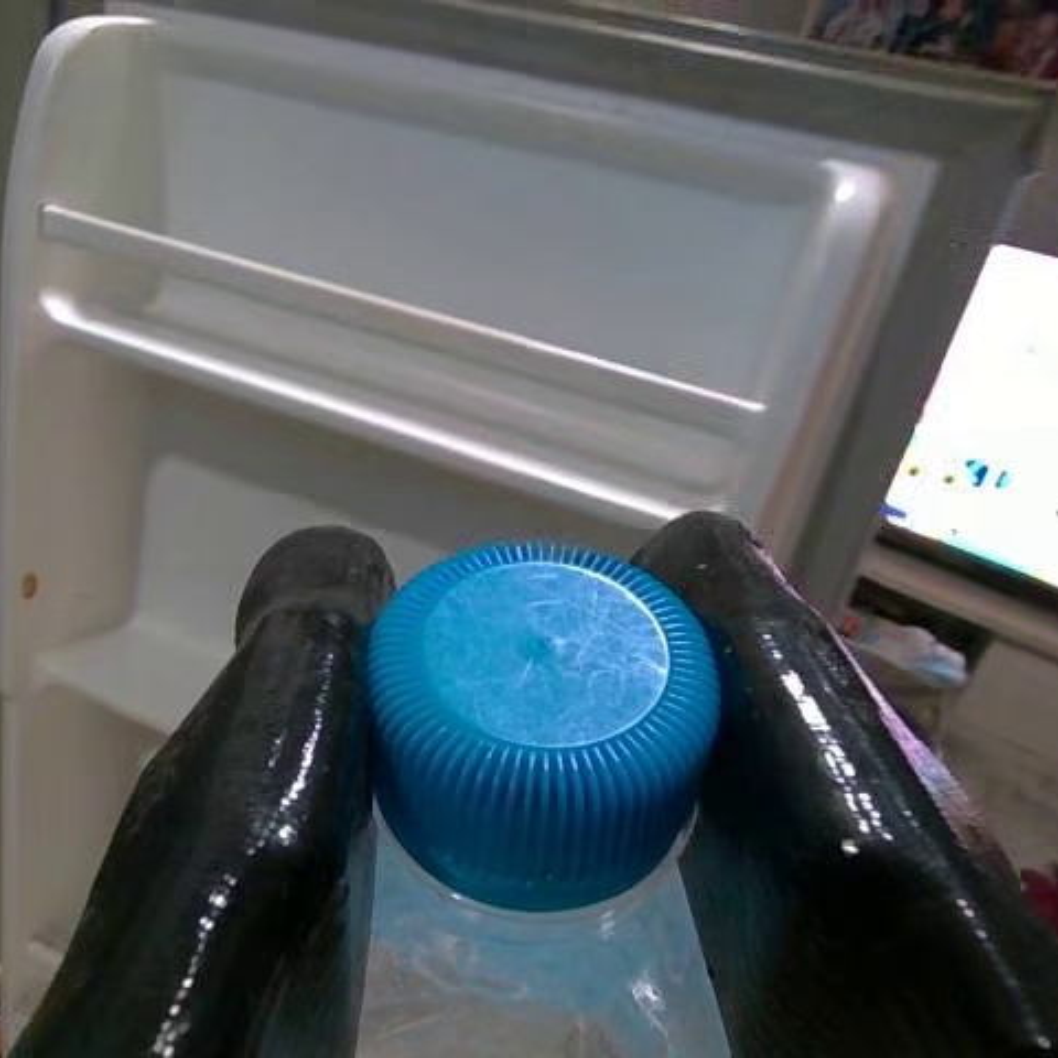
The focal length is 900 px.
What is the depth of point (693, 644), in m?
0.074
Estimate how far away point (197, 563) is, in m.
0.505
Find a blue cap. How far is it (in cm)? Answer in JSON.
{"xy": [547, 688], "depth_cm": 7.0}
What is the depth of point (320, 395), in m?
0.387
